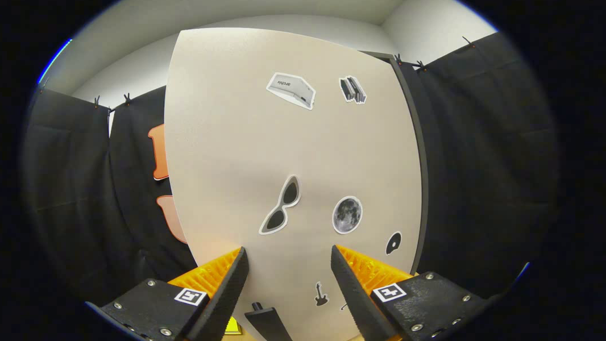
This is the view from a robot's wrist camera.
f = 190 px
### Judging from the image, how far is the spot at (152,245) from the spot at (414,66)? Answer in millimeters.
2086

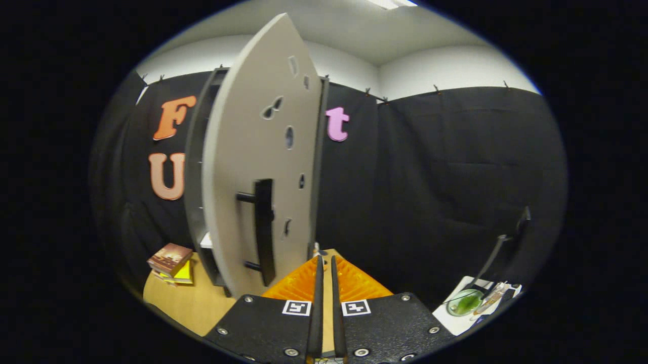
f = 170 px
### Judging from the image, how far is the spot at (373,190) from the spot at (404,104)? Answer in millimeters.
835

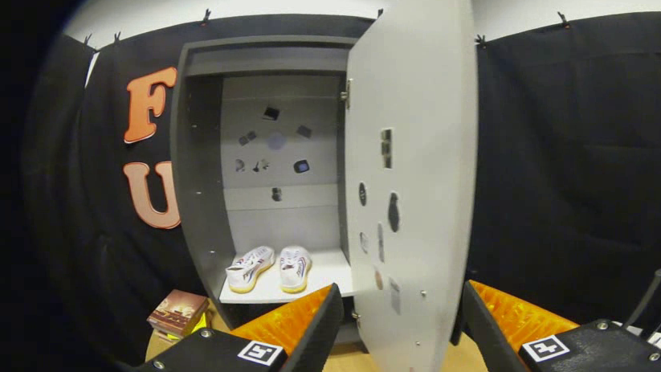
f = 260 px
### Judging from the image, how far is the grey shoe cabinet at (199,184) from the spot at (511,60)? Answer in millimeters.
1303

